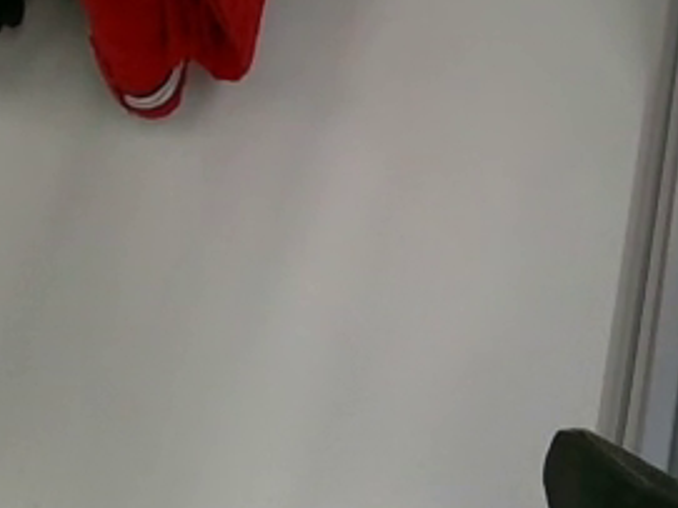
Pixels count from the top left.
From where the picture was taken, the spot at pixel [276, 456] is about 18.1 inches away.
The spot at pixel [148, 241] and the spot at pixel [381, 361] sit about 5.1 inches from each other.
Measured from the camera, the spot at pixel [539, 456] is 18.9 inches away.
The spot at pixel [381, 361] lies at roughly 19.0 inches from the camera.
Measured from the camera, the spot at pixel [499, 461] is 18.7 inches away.
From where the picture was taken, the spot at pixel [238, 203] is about 19.5 inches away.
